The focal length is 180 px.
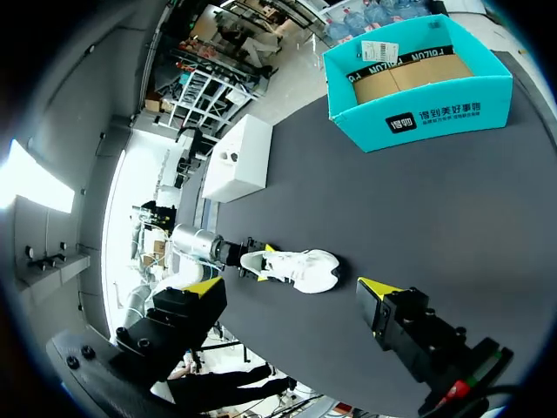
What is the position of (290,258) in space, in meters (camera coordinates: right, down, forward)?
(-0.003, 0.104, 0.427)

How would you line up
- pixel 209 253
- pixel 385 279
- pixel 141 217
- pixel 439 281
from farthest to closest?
pixel 141 217, pixel 209 253, pixel 385 279, pixel 439 281

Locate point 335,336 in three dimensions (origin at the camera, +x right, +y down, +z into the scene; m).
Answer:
(0.109, 0.305, 0.373)

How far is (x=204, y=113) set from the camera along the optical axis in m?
3.35

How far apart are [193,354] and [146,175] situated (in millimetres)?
4080

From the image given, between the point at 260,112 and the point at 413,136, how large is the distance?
296.1 centimetres

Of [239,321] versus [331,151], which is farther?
[239,321]

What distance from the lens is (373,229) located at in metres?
0.37

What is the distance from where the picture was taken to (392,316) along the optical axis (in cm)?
6.3

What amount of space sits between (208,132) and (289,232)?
4.80 m

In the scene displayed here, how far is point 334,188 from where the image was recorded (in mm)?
469

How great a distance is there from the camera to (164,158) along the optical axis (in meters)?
3.26

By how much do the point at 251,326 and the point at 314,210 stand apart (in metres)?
0.52

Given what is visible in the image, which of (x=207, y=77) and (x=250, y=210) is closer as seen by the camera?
(x=250, y=210)

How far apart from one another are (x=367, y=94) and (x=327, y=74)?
0.511 feet

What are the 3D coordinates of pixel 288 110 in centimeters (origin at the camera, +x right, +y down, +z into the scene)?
(-4.0, -136.1, 211.7)

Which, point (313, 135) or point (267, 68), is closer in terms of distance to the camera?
point (313, 135)

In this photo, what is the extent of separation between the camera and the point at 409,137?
0.31 meters

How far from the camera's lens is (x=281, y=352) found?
48.1cm

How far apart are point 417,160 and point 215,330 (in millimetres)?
2352

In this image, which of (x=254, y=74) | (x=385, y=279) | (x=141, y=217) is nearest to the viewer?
(x=385, y=279)

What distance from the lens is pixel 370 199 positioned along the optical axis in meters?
0.39

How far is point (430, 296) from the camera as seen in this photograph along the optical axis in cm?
24.9
